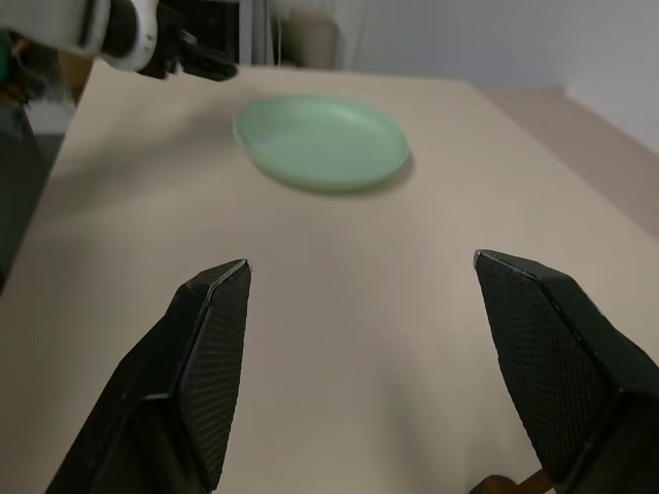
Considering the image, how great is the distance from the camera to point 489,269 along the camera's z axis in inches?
3.71

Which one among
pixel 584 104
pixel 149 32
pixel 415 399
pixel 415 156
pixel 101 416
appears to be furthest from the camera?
pixel 584 104

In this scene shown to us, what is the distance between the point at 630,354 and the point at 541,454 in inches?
1.01

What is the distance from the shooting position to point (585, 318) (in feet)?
0.218

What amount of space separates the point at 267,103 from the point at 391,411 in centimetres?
39.4

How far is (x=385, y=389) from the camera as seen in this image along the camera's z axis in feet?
0.814

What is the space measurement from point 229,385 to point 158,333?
0.020 meters

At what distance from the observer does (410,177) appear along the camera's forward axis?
1.447 feet

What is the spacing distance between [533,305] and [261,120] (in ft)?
1.480

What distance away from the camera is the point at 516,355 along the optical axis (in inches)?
3.20

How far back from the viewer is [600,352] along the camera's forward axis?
0.200 ft

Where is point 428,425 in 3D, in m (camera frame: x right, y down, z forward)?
(0.060, 0.104, 0.233)

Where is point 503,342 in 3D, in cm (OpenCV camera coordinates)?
(3.9, 2.1, 8.8)

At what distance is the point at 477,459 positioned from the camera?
0.222 metres

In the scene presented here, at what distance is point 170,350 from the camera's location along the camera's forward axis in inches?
2.46

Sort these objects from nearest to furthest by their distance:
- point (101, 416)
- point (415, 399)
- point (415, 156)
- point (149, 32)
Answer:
point (101, 416)
point (415, 399)
point (149, 32)
point (415, 156)

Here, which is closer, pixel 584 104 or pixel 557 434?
pixel 557 434

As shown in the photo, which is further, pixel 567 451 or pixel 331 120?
pixel 331 120

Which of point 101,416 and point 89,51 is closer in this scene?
point 101,416

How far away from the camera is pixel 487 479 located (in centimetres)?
21.1

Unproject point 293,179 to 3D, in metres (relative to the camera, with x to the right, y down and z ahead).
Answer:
(-0.029, -0.065, 0.393)

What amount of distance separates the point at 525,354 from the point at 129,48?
15.19 inches
